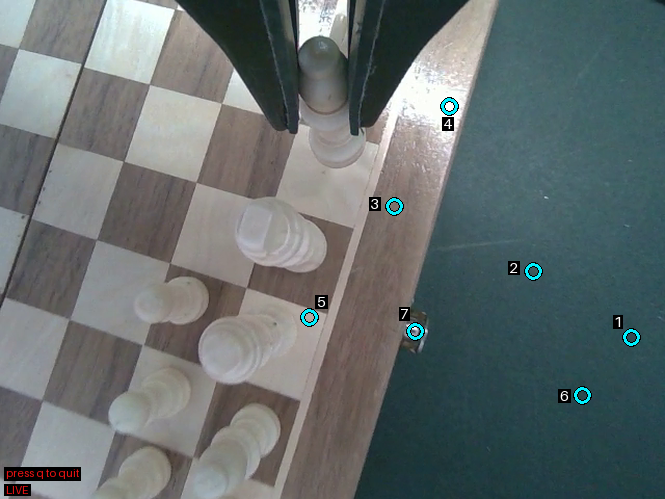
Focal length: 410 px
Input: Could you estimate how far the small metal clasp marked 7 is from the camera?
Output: about 5.6 inches
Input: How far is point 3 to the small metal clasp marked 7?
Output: about 1.7 inches
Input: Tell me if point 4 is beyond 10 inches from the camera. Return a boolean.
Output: false
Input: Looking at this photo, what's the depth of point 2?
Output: about 6.1 inches
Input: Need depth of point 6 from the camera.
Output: about 5.9 inches
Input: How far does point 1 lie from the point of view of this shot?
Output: about 5.9 inches
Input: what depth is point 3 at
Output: about 5.5 inches
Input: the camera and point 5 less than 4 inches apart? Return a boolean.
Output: false
